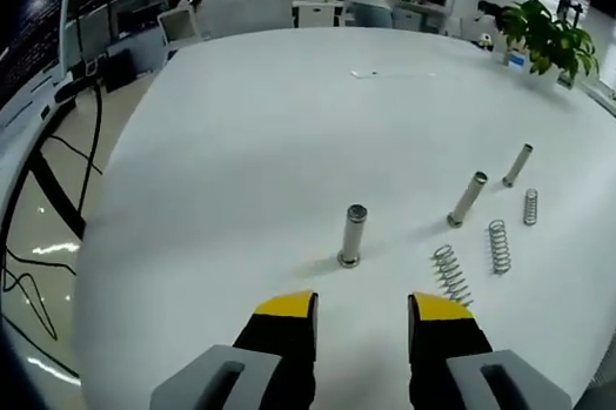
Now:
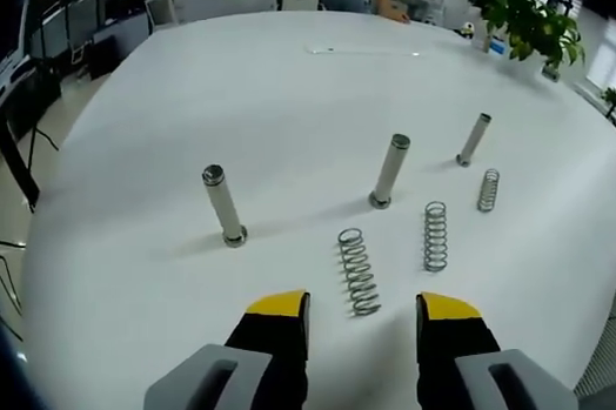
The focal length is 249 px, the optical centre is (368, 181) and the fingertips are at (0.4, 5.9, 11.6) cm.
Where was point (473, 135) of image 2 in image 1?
[517, 162]
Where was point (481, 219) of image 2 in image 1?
[528, 231]
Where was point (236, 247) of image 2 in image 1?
[351, 268]
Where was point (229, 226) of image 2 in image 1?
[350, 249]
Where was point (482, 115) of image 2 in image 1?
[526, 146]
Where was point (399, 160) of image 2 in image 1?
[477, 191]
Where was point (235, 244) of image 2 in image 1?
[350, 266]
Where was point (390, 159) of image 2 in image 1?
[471, 190]
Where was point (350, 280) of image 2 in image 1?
[449, 284]
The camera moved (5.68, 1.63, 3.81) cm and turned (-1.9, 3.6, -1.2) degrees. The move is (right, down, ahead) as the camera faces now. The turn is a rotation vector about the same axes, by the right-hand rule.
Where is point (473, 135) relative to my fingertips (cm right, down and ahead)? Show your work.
In image 1: (517, 162)
Lens distortion: too large to triangulate
Estimated depth ≈ 22.2 cm
Right of the camera ≈ 10.1 cm
Down from the camera ≈ -4.4 cm
From the fingertips = (right, down, depth) − fingertips = (10.1, -4.4, 22.2) − (0.4, 5.9, 11.6) = (9.7, -10.3, 10.6) cm
Would closing now pinch that exact spot? no
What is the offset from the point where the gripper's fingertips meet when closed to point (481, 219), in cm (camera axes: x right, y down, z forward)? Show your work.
In image 1: (528, 231)
Lens distortion: too large to triangulate
Estimated depth ≈ 19.5 cm
Right of the camera ≈ 9.6 cm
Down from the camera ≈ 3.2 cm
From the fingertips = (right, down, depth) − fingertips = (9.6, 3.2, 19.5) − (0.4, 5.9, 11.6) = (9.2, -2.7, 7.9) cm
Would closing now pinch that exact spot? no
